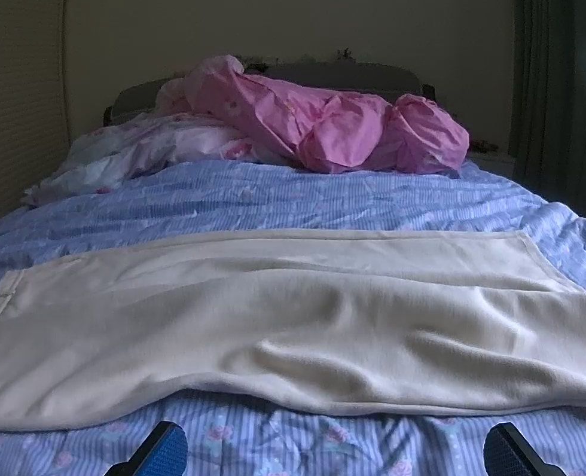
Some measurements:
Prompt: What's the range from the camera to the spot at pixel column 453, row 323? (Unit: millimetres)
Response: Maybe 350 millimetres.

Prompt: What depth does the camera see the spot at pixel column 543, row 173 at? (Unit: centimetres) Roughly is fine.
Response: About 173 centimetres.

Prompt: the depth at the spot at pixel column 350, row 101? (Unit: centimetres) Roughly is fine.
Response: Approximately 99 centimetres.

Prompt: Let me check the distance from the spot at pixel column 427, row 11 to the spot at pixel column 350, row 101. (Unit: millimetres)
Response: About 1521 millimetres.

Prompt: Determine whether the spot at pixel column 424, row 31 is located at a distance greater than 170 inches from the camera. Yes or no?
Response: no

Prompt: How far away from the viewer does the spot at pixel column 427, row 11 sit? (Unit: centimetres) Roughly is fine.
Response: It's about 188 centimetres away.

